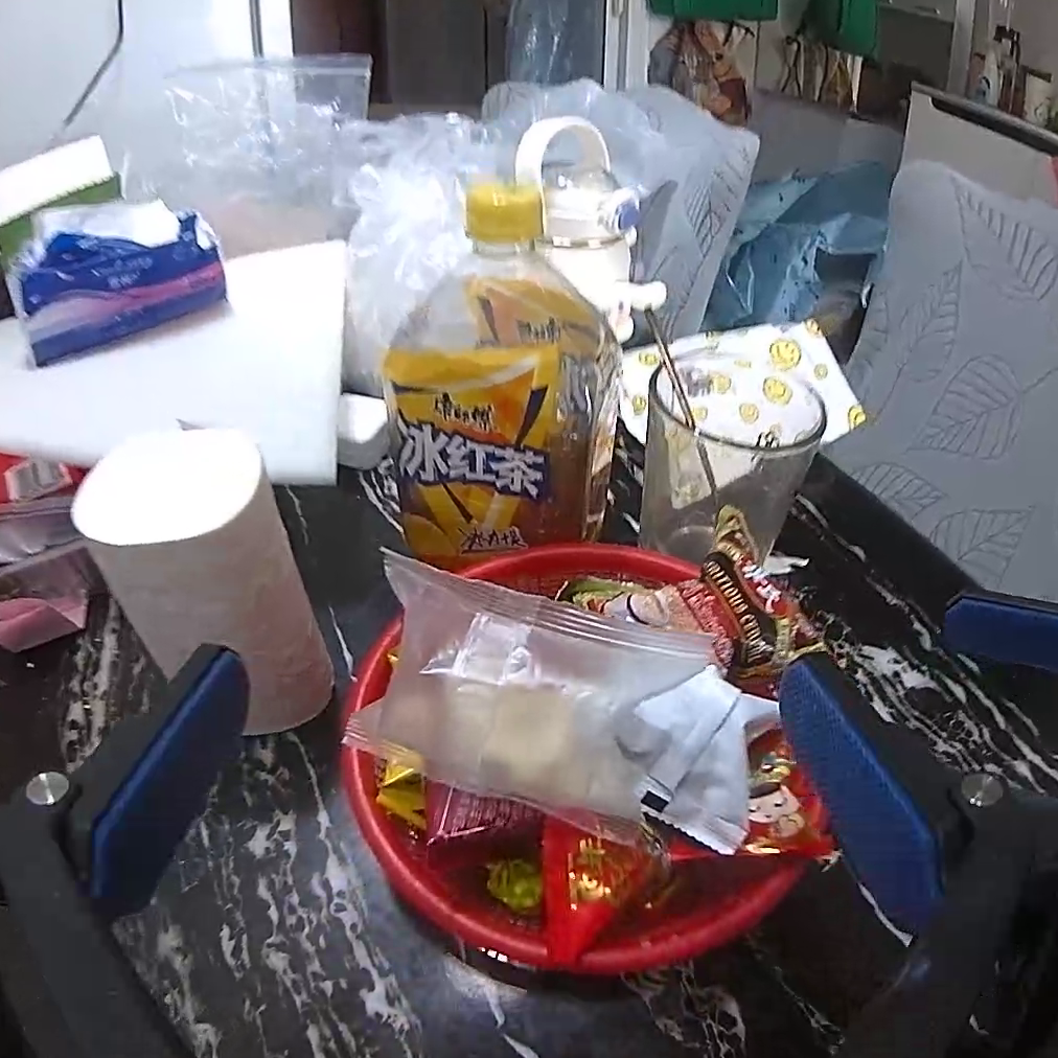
[request] How much jaw opening does the iced tea bottle at pixel x=496, y=409 require?
[A] 99 mm [B] 56 mm
[reply] [A] 99 mm
[request] In this picture, how far from the camera is the paper roll at pixel x=208, y=576?
[A] 120 mm [B] 199 mm [C] 331 mm [D] 551 mm
[reply] [B] 199 mm
[request] What is the depth value of the red bowl at pixel x=762, y=895?
[A] 242 mm [B] 159 mm
[reply] [B] 159 mm
[request] In the actual world, the red bowl at pixel x=762, y=895 is how far from the iced tea bottle at pixel x=496, y=409?
[A] 200 mm [B] 392 mm [C] 102 mm
[reply] [A] 200 mm
